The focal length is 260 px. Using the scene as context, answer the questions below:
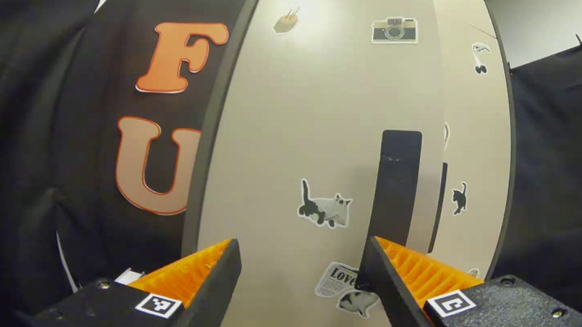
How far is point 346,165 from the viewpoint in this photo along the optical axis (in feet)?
0.715

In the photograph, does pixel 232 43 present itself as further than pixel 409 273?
Yes

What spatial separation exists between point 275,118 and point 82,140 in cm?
70.4

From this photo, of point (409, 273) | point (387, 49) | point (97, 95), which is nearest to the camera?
point (409, 273)

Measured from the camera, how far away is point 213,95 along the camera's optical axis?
0.266 m

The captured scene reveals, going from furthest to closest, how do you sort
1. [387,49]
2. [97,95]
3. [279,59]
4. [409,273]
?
[97,95]
[279,59]
[387,49]
[409,273]

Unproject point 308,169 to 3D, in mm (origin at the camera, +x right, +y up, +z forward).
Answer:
(16, -6, 230)

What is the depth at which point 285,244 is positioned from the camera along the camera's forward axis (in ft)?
0.755

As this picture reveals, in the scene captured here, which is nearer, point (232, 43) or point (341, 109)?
point (341, 109)

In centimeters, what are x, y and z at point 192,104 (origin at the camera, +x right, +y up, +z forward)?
(-29.2, 18.8, 70.1)

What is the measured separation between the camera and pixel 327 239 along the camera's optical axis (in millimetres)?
218

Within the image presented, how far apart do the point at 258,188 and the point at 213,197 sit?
5.1cm

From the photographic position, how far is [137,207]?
67.2 cm

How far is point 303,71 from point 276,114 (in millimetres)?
57

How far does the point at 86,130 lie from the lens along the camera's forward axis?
59.7 cm

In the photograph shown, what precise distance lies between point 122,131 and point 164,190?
0.234 metres

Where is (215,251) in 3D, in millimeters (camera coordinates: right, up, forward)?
(-43, -59, 138)

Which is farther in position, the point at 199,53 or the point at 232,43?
the point at 199,53

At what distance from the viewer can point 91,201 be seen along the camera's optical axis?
62.3cm

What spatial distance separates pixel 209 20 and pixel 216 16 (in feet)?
0.101

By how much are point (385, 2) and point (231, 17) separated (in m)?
0.693

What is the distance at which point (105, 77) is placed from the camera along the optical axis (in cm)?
62.3

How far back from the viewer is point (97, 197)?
25.10 inches
